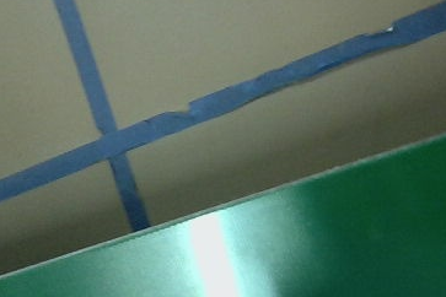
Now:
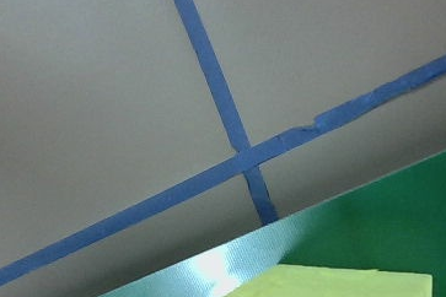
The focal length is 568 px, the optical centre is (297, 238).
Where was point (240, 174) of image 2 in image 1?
[105, 161]
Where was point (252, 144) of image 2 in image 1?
[119, 127]
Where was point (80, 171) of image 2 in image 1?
out of view
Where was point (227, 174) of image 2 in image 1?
[91, 159]
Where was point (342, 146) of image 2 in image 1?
[219, 140]
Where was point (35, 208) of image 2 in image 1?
out of view
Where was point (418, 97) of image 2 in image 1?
[307, 91]
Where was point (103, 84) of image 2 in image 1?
out of view
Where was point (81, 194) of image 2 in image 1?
out of view
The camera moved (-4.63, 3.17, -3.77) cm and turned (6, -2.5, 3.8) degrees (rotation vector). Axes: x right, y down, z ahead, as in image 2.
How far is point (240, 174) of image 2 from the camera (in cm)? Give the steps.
Same point in image 1: (105, 161)
Lens distortion: small
With the camera's turn undone = (105, 161) rotated by (-6, 2.5, -3.8) degrees = (131, 233)
Parallax in x = 131 - 240 = -109 px
Pixels from centre = 131 - 297 = -166 px
Depth = (focal length * move right - pixels from centre * move ahead) / parallax = (568 * (-4.63) - (-166) * (-3.77)) / (-109) = (-2629.84 - 625.82) / (-109) = -3255.66 / (-109) = 29.9 cm
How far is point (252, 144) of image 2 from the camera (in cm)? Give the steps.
Same point in image 1: (119, 127)
Lens distortion: small
With the camera's turn undone = (119, 127) rotated by (-6, 2.5, -3.8) degrees = (143, 200)
Parallax in x = 143 - 252 = -109 px
Pixels from centre = 143 - 297 = -154 px
Depth = (focal length * move right - pixels from centre * move ahead) / parallax = (568 * (-4.63) - (-154) * (-3.77)) / (-109) = (-2629.84 - 580.58) / (-109) = -3210.42 / (-109) = 29.5 cm
